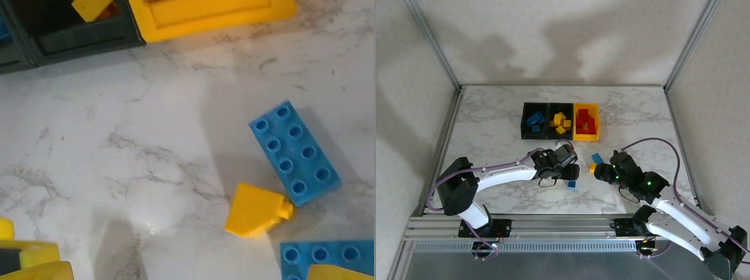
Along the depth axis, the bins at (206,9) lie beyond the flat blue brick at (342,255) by 6.6 cm.
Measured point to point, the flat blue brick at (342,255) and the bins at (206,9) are 18.7 cm apart.
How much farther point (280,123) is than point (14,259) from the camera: 8.5 cm.
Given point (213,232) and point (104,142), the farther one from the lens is point (104,142).
